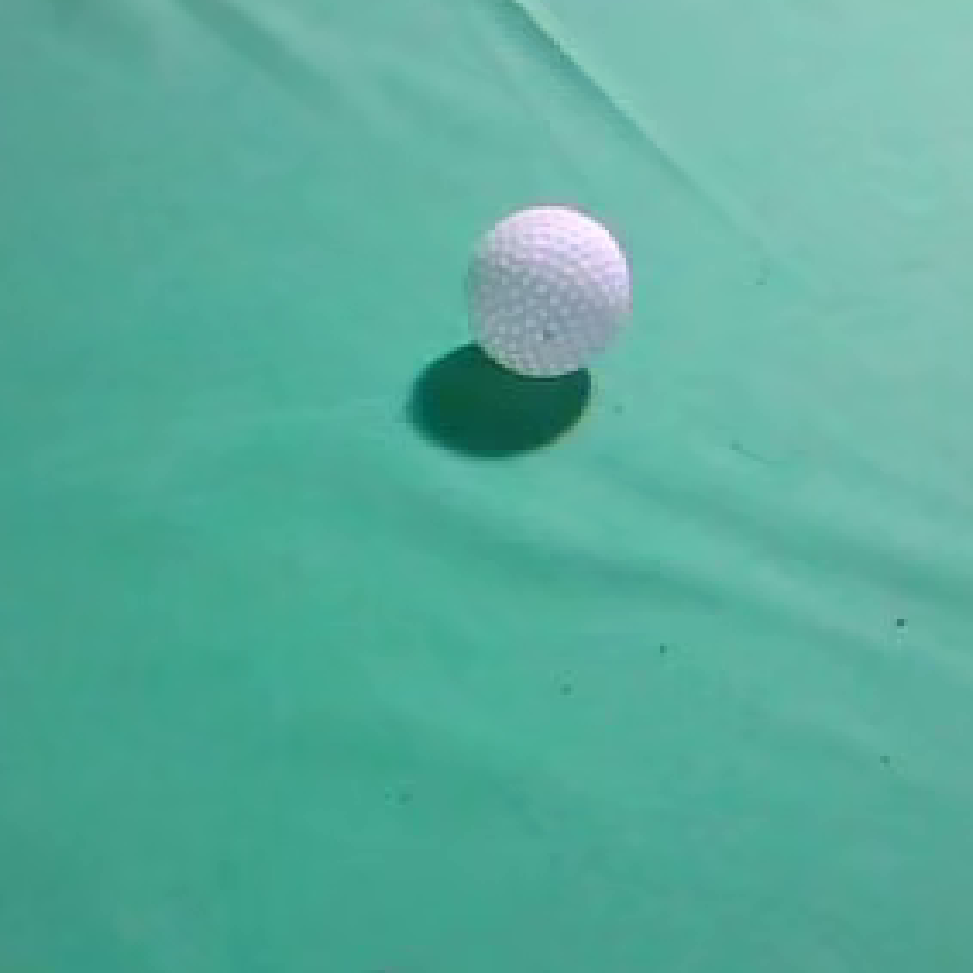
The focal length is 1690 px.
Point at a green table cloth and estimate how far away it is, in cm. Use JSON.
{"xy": [875, 751], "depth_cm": 33.7}
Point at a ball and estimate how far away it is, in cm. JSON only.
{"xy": [548, 276], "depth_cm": 39.0}
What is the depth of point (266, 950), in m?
0.299
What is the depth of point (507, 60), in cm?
53.6
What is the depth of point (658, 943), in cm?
30.3
